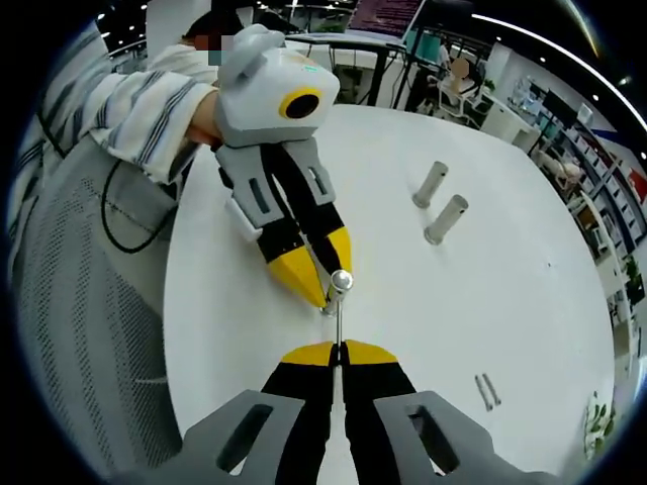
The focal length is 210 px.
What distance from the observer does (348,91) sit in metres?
1.912

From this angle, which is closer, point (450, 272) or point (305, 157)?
point (305, 157)

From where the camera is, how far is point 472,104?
229.2cm

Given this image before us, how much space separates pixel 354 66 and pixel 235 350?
7.131ft

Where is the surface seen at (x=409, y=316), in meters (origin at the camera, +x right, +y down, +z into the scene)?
(0.071, 0.064, 0.183)

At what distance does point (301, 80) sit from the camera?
90 millimetres

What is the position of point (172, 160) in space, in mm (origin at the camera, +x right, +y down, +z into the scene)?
(-141, -76, 136)

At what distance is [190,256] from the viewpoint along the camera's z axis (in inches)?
7.20

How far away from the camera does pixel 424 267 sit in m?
0.213

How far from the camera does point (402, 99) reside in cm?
166.5

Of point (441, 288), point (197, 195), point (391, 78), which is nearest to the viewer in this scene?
point (441, 288)

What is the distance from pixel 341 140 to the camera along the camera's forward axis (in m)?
0.320

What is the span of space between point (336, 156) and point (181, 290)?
264 mm

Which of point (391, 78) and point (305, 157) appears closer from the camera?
point (305, 157)

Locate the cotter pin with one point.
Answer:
[340,319]

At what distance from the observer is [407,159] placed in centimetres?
32.1

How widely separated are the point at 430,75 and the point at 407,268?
258.7cm

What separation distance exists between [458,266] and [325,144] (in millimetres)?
257
